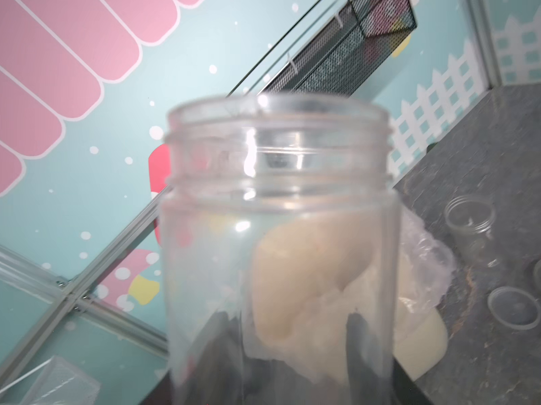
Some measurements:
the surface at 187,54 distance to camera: 49.1 centimeters
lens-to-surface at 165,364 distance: 64.2 centimeters
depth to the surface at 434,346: 30.2 centimeters
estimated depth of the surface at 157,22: 46.4 centimeters
